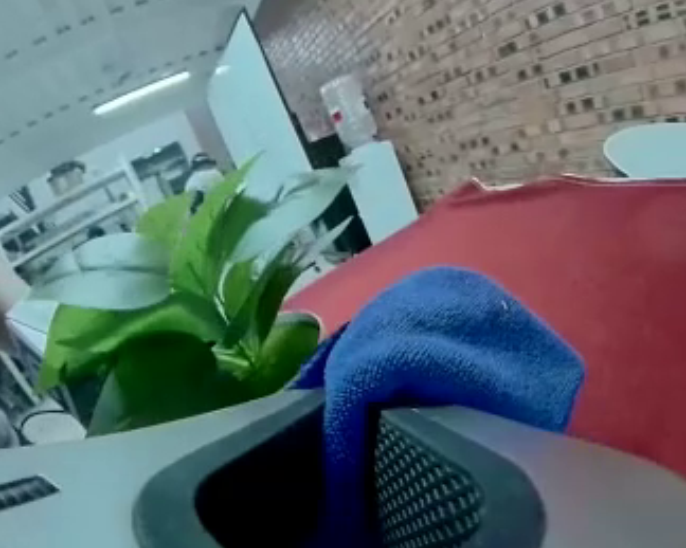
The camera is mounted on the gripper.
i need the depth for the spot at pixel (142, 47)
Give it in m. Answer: 3.25 m
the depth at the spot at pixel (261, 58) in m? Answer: 1.44 m
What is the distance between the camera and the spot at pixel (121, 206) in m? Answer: 4.38 m
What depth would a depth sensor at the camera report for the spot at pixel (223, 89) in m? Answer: 2.06 m
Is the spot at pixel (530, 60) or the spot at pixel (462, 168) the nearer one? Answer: The spot at pixel (530, 60)
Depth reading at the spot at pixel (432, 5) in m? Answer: 1.31 m
